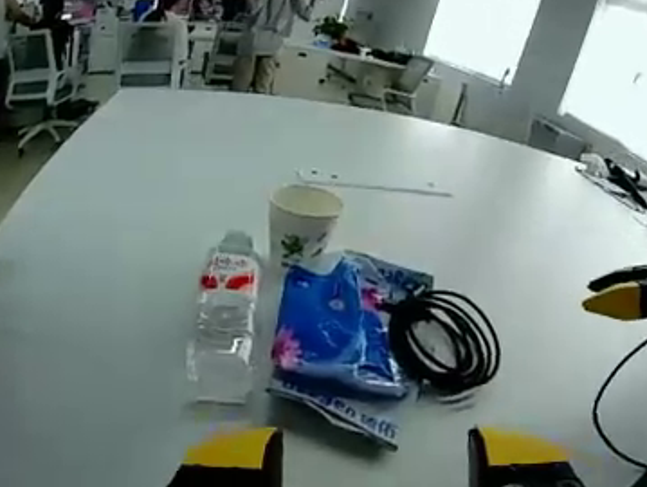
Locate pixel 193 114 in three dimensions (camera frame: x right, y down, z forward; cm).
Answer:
(-30.7, -29.8, 81.4)

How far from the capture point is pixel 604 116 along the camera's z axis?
212.8cm

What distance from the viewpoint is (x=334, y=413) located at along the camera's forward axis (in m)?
0.247

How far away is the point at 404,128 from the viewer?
3.482 ft

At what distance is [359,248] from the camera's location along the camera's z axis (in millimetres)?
471

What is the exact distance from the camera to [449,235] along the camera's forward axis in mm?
549

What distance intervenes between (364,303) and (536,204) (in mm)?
637

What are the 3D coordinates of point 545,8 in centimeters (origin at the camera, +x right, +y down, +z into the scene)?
(188.6, -218.0, 250.5)

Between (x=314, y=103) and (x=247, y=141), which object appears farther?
(x=314, y=103)

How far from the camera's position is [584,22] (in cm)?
213.4

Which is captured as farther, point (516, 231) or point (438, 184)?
point (438, 184)

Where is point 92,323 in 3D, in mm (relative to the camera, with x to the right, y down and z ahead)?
(-210, 67, 291)

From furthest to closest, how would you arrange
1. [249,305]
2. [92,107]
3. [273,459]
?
[92,107], [249,305], [273,459]

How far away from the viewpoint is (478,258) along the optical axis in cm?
51.1

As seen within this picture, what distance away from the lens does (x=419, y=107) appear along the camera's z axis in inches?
134.22

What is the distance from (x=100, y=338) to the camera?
0.281 meters

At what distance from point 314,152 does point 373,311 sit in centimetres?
44.9

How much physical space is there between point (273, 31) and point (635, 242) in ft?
8.884

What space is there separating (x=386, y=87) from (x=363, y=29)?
3129 mm

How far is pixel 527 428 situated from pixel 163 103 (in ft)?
3.251

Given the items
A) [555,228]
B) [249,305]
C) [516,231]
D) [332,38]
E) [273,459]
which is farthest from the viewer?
[332,38]

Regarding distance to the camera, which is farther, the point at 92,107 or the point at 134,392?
the point at 92,107

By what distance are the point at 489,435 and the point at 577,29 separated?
342.6cm
